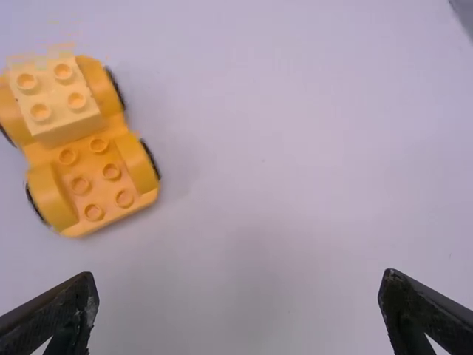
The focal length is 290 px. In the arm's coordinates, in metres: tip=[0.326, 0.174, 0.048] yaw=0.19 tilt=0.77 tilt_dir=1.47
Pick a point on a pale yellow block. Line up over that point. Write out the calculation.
Pale yellow block: pixel (55, 95)
Spot straight below the gripper: (203, 277)
Error right in the image ≈ -0.078 m
Error up in the image ≈ 0.084 m
Image right, in the arm's axes = (cos(yaw), sin(yaw)) = (cos(0.19), sin(0.19)) = (0.982, 0.189)
Image up, in the arm's axes = (-sin(yaw), cos(yaw)) = (-0.189, 0.982)
Move = error right × image right + error up × image up = -0.078 × (0.982, 0.189) + 0.084 × (-0.189, 0.982) = (-0.092, 0.068) m
Target = tip + move = (0.326, 0.174) + (-0.092, 0.068) = (0.234, 0.242) m
Distance to move = √((-0.092)² + 0.068²) = 0.114 m
Lined up to begin with (within 0.02 m)? 0.114 ≥ 0.02, so no
